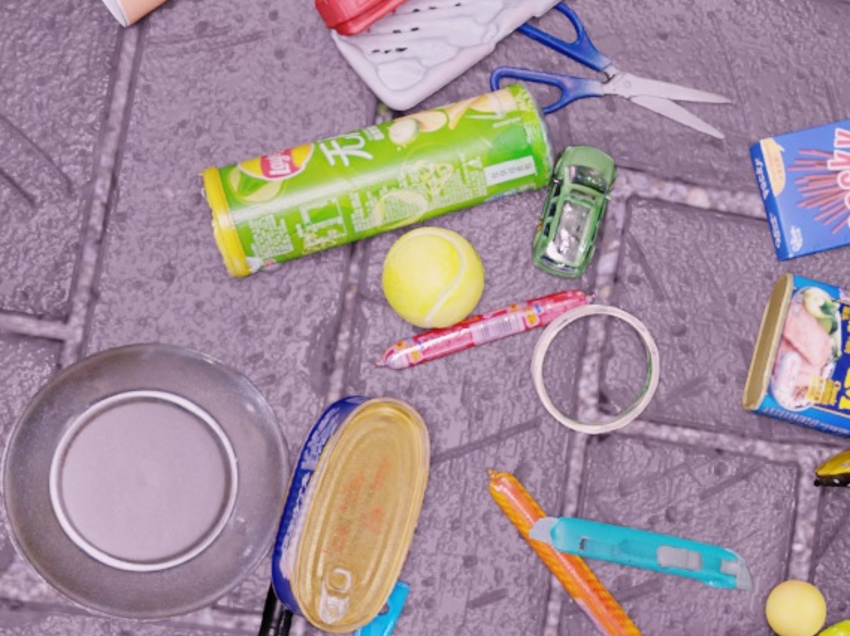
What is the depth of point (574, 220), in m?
0.901
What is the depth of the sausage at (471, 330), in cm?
91.1
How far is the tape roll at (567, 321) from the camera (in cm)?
91.6
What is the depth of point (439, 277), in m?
0.853
